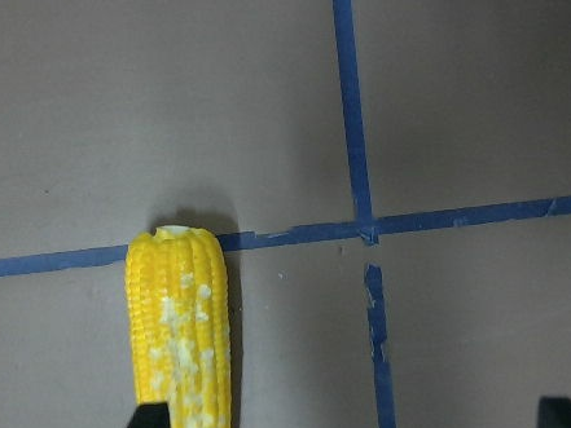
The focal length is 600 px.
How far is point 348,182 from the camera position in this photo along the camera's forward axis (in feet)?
1.080

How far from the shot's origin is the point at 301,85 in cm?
32.1

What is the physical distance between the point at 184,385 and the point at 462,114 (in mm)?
202

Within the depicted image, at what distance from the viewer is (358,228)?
33.3 centimetres

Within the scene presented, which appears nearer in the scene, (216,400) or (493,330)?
(216,400)

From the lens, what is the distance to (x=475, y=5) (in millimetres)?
313

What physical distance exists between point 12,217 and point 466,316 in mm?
260

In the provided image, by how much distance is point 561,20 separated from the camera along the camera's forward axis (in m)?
0.313

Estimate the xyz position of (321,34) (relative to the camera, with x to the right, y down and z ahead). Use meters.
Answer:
(0.019, -0.096, 0.317)

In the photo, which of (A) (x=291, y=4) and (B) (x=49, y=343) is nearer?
(A) (x=291, y=4)

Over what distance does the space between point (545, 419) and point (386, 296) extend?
7.83 inches

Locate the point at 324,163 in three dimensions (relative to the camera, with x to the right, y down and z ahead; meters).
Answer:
(0.021, -0.028, 0.328)

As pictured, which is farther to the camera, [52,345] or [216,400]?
[52,345]

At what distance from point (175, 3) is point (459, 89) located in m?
0.158

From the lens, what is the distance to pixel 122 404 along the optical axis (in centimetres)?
35.2

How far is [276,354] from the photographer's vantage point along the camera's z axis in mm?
346

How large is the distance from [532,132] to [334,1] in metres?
0.128

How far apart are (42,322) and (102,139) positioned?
11.1cm

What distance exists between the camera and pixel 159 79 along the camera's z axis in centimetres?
32.2

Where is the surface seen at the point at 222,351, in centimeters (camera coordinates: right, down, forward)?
(-3.2, 7.0, 31.1)

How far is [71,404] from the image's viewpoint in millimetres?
352
